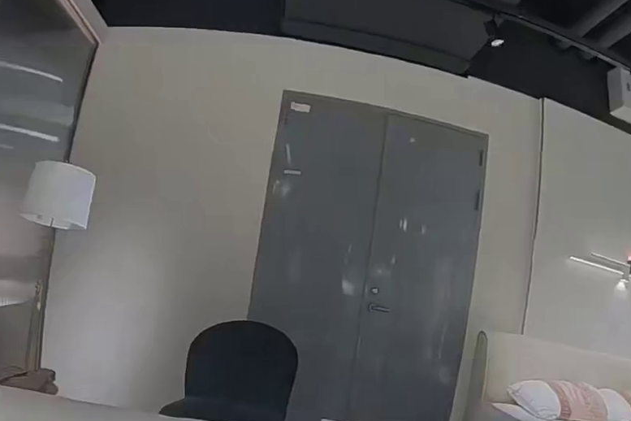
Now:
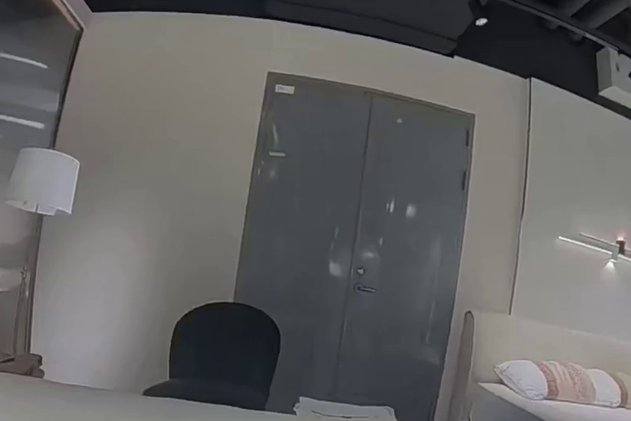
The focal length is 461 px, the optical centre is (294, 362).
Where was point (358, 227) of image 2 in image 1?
[372, 246]
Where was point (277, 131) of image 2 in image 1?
[290, 149]
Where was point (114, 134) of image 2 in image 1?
[129, 149]
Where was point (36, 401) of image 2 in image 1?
[52, 418]
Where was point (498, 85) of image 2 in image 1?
[511, 106]
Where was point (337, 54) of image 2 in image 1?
[352, 72]
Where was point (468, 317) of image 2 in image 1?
[481, 337]
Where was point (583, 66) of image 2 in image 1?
[594, 86]
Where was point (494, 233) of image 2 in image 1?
[506, 253]
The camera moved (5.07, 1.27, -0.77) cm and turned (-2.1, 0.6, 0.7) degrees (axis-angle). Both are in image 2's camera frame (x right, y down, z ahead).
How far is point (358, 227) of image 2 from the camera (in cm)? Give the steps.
Same point in image 1: (372, 246)
Lens distortion: small
Corrected for the turn = (372, 246) rotated by (2.1, -0.6, -0.7) degrees = (366, 227)
Shift in x = 366 - 358 = 8 px, too small to triangulate
Depth by eye: about 285.2 cm
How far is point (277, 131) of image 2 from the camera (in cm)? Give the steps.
Same point in image 1: (290, 149)
Lens distortion: too large to triangulate
Depth by eye: about 271.6 cm
